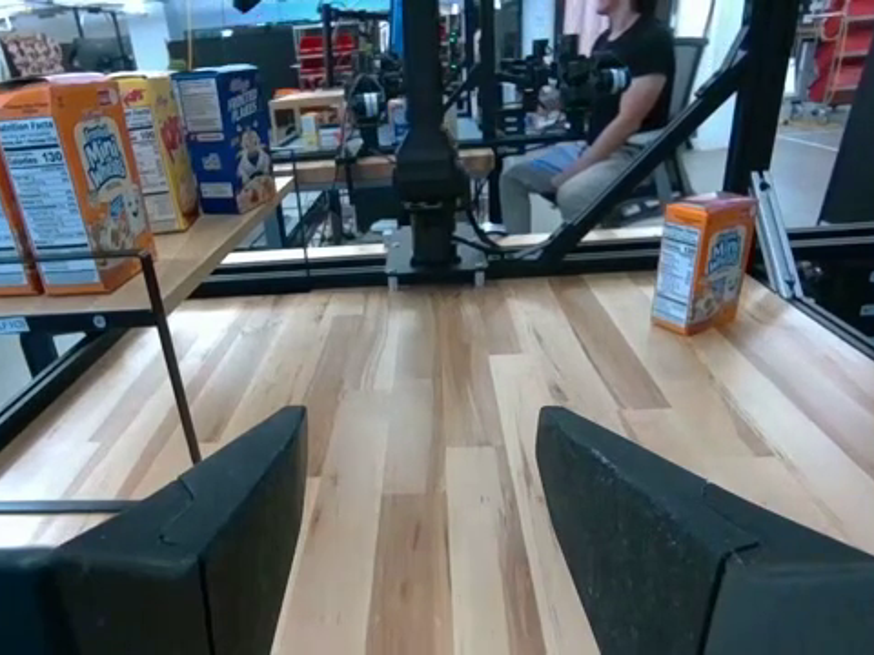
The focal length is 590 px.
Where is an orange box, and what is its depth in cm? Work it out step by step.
Position in the image: (707, 239)
Opposite edges: (694, 331), (713, 193)
Size in pixels = sqrt((713 - 694)**2 + (331 - 193)**2) = 139 px
Real size ~ 12.9 cm
Depth = focal length * real size / size in pixels = 590 * 12.9 / 139 = 54.8 cm
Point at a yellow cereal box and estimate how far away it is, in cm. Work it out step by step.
Position in the image: (144, 88)
Opposite edges: (140, 73), (179, 230)
Size in pixels = sqrt((179 - 140)**2 + (230 - 73)**2) = 162 px
Real size ~ 12.1 cm
Depth = focal length * real size / size in pixels = 590 * 12.1 / 162 = 44.1 cm
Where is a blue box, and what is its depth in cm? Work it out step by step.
Position in the image: (217, 91)
Opposite edges: (214, 68), (247, 210)
Size in pixels = sqrt((247 - 214)**2 + (210 - 68)**2) = 146 px
Real size ~ 12.1 cm
Depth = focal length * real size / size in pixels = 590 * 12.1 / 146 = 48.9 cm
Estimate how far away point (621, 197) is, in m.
0.694
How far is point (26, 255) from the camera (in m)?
0.351
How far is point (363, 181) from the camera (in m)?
1.764
